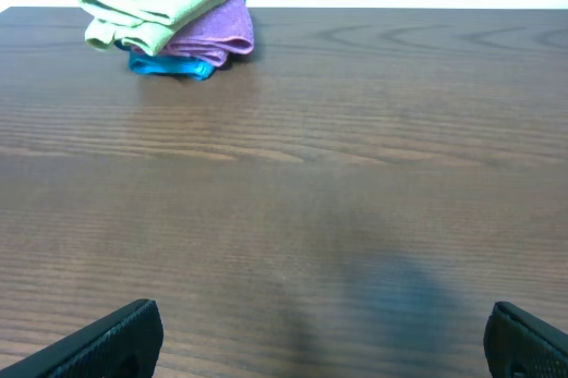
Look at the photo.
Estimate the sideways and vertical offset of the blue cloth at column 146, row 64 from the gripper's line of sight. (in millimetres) 204 mm to the left; 28 mm up
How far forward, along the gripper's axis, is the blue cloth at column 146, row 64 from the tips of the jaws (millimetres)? ~366 mm
